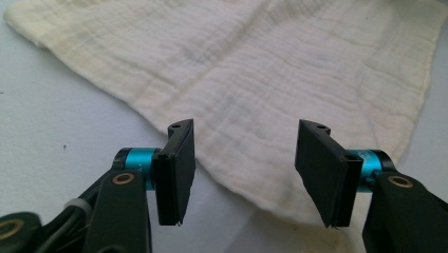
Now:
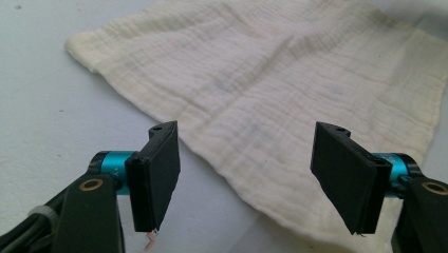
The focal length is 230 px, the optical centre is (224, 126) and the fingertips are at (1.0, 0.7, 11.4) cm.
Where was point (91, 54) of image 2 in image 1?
[36, 25]
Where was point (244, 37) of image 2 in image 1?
[218, 2]
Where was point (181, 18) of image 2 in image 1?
out of view
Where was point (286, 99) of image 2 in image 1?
[266, 68]
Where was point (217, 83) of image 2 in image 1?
[186, 54]
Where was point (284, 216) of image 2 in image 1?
[264, 197]
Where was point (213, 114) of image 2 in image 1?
[183, 88]
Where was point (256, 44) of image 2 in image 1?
[231, 9]
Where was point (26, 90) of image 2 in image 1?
out of view
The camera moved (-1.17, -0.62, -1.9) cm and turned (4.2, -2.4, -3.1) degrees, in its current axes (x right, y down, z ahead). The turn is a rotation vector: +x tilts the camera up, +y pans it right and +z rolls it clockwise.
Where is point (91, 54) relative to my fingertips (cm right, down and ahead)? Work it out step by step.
Match in image 1: (36, 25)
Lens distortion: small
Corrected for the turn = (36, 25) rotated by (-4.2, 2.4, 3.1) degrees = (62, 38)
Parallax in x = 62 - 91 = -29 px
Pixels from centre = 62 - 224 = -162 px
Depth = (focal length · move right - pixels from centre · move ahead) / parallax = (230 · (-1.17) - (-162) · (-1.9)) / (-29) = (-269.1 - 307.8) / (-29) = -576.9 / (-29) = 19.9 cm
Right of the camera = (x - centre x) · depth / focal length = (91 - 224) · 19.9 / 230 = -11.5 cm
Down from the camera = (y - centre y) · depth / focal length = (54 - 126) · 19.9 / 230 = -6.2 cm
Offset = (right, down, depth) - fingertips = (-11.5, -6.2, 19.9) - (1.0, 0.7, 11.4) = (-12.5, -6.9, 8.5) cm
If I closed now, would that point be between the fingertips? no
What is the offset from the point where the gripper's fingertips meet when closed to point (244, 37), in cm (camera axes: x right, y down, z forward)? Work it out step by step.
Match in image 1: (218, 2)
Lens distortion: small
Corrected for the turn = (218, 2) rotated by (-4.2, 2.4, 3.1) degrees = (234, 23)
Parallax in y = 23 - 37 = -14 px
Pixels from centre = 23 - 126 = -103 px
Depth = (focal length · move down - pixels from centre · move ahead) / parallax = (230 · (-0.62) - (-103) · (-1.9)) / (-14) = (-142.6 - 195.7) / (-14) = -338.3 / (-14) = 24.2 cm
Right of the camera ≈ 2.2 cm
Down from the camera ≈ -9.5 cm
Offset = (right, down, depth) - fingertips = (2.2, -9.5, 24.2) - (1.0, 0.7, 11.4) = (1.2, -10.2, 12.8) cm
If I closed now, would that point be between the fingertips? no
